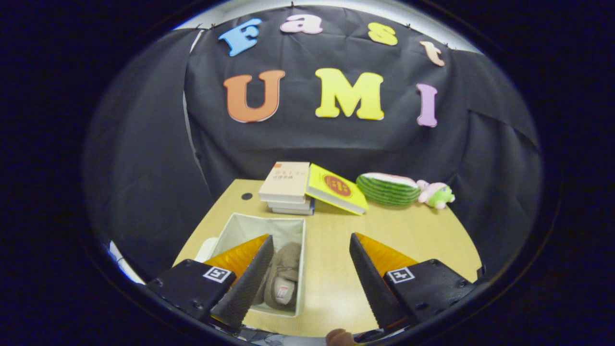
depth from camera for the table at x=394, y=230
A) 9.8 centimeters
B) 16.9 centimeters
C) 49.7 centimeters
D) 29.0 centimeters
C

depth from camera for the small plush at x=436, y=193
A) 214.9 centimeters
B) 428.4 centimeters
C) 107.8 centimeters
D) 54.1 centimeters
D

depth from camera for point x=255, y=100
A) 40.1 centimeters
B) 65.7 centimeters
B

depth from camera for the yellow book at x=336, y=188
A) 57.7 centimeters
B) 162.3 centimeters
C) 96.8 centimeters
A

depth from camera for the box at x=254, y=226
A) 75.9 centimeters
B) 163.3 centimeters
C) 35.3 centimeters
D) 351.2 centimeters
C

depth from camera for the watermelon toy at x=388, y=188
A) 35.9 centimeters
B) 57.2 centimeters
B

